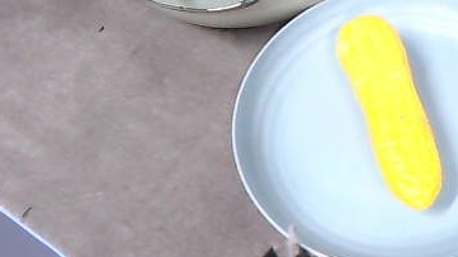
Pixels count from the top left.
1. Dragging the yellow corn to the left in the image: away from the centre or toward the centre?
toward the centre
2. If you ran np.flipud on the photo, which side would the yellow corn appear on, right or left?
right
